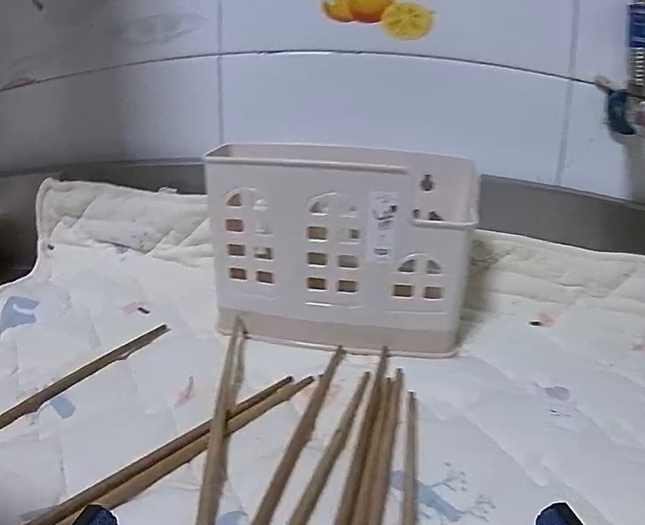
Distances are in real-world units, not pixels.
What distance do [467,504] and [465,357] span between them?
5.93 inches

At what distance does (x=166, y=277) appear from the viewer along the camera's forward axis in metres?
0.487

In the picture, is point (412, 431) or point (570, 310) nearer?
point (412, 431)

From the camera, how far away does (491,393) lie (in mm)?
336

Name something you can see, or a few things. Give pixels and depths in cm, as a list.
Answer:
- quilted cream cloth (573,433): 29.4 cm

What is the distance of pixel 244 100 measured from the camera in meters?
0.486

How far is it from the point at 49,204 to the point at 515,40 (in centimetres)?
49.7

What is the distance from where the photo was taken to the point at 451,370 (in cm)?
36.2

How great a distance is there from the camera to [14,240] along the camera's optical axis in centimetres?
55.7

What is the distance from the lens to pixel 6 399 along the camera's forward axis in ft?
1.027

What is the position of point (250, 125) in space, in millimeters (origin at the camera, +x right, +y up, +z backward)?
(-70, 139, -495)

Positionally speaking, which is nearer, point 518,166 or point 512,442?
point 512,442

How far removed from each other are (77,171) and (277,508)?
434mm

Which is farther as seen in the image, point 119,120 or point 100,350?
point 119,120

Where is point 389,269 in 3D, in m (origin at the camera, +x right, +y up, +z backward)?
(0.047, -0.004, -0.356)

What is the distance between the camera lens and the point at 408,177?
0.327m

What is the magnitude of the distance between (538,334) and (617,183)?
0.181m

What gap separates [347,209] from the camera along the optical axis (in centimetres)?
34.3
